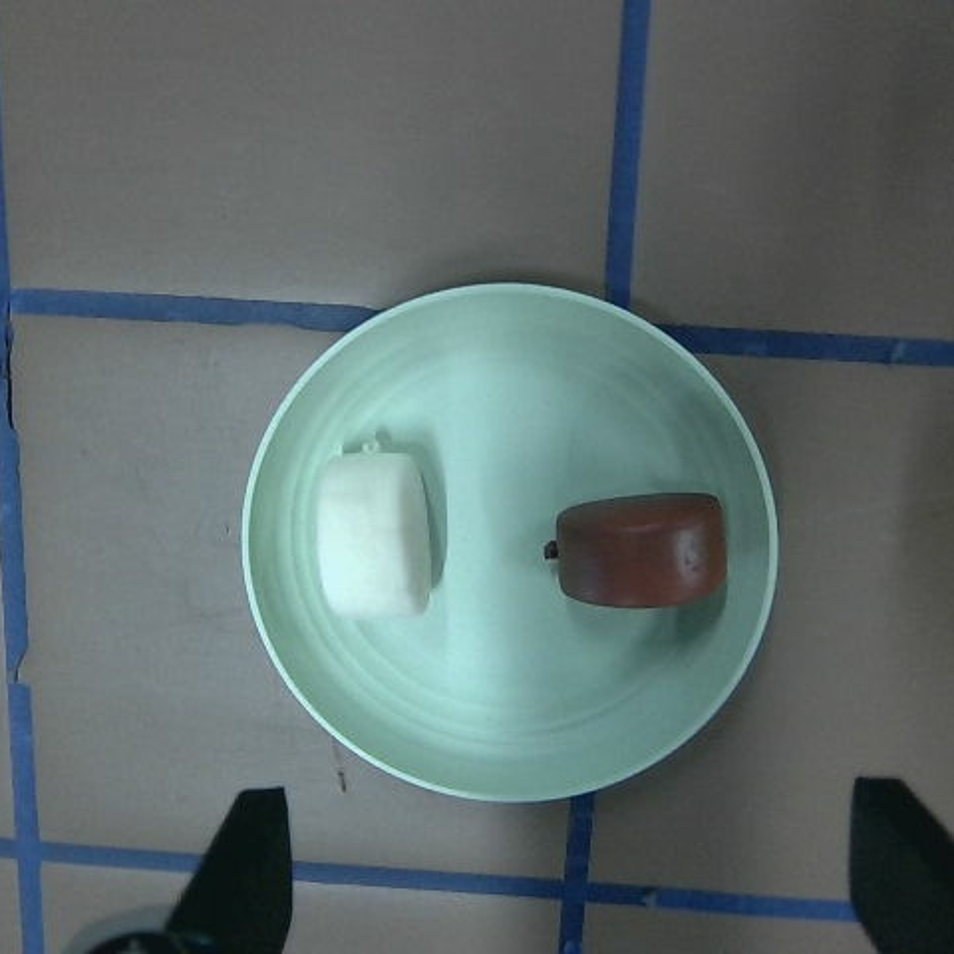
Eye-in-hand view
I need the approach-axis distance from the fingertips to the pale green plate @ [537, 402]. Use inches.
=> 7.9
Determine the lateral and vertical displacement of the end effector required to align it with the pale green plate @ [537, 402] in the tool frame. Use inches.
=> right: 0.1, up: 2.6
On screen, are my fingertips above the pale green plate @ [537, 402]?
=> Nope
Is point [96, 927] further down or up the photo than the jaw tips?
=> Down
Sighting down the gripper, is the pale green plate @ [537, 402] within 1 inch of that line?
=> Nope
